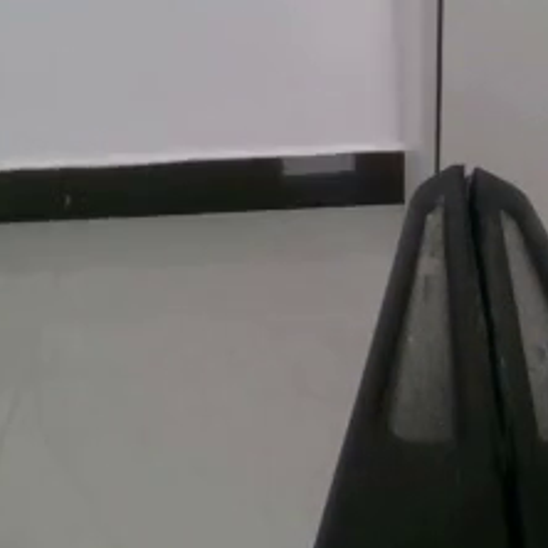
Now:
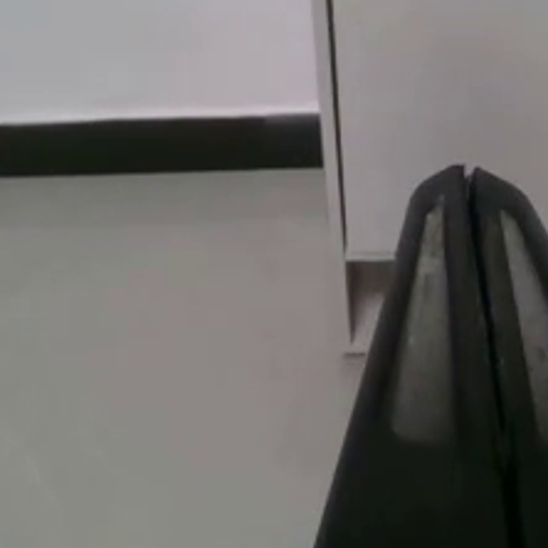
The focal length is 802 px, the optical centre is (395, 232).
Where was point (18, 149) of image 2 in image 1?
[99, 191]
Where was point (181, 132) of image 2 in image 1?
[255, 171]
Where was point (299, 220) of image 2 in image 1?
[371, 254]
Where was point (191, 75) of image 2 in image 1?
[267, 116]
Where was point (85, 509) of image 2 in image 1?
[186, 533]
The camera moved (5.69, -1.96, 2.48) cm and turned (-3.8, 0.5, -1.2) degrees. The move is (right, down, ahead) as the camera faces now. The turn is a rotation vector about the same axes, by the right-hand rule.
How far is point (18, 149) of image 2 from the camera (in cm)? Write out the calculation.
Same point in image 1: (99, 191)
Lens distortion: small
Corrected for the turn = (99, 191) rotated by (3.8, -0.5, 1.2) degrees = (91, 131)
Parallax in x = 91 - 18 = 73 px
Pixels from centre = 91 - 395 = -304 px
Depth = (focal length * move right - pixels from centre * move ahead) / parallax = (802 * 5.69 - (-304) * 2.48) / 73 = (4563.38 - (-753.92)) / 73 = 5317.3 / 73 = 72.8 cm
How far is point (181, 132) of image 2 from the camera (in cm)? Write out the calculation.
Same point in image 1: (255, 171)
Lens distortion: small
Corrected for the turn = (255, 171) rotated by (3.8, -0.5, 1.2) degrees = (249, 114)
Parallax in x = 249 - 181 = 68 px
Pixels from centre = 249 - 395 = -146 px
Depth = (focal length * move right - pixels from centre * move ahead) / parallax = (802 * 5.69 - (-146) * 2.48) / 68 = (4563.38 - (-362.08)) / 68 = 4925.46 / 68 = 72.4 cm
